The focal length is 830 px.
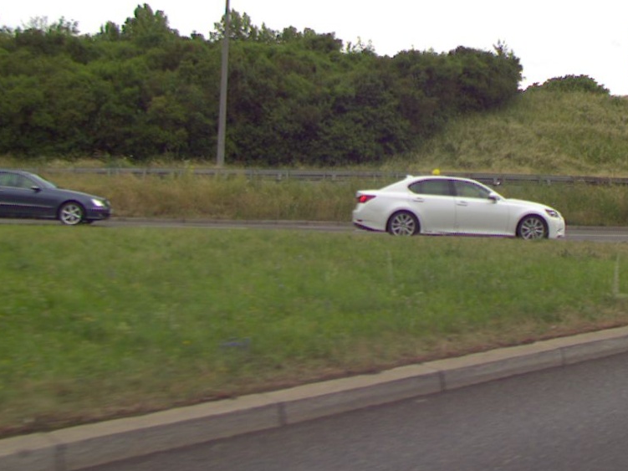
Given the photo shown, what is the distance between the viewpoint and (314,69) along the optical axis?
5326 centimetres

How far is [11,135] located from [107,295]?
3910cm

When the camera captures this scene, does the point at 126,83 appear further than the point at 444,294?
Yes

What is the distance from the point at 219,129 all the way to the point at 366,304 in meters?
36.8

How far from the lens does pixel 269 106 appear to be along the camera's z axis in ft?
152

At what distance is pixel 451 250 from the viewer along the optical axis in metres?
13.0

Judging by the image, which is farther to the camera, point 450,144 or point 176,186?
point 450,144

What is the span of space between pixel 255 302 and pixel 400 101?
4109 cm

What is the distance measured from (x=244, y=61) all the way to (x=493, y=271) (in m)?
38.1

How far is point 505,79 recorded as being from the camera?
5361cm

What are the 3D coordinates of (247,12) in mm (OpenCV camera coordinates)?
(-5947, -19668, 75666)

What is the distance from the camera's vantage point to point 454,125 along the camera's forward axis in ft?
166

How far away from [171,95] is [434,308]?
39144mm

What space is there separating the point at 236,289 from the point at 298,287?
0.79 meters

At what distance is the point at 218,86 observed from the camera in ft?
149

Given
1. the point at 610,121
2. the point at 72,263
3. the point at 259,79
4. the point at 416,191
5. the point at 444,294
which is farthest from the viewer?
the point at 610,121

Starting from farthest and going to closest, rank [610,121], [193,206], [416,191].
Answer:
[610,121], [193,206], [416,191]

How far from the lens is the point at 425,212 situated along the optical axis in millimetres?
17943

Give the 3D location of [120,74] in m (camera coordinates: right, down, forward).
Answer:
(-10.62, -8.59, 46.50)

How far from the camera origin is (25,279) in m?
8.46

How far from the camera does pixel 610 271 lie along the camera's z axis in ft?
35.7

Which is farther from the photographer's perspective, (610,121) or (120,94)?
(610,121)

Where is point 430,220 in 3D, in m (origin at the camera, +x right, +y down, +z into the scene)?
(2.54, -0.31, 17.97)
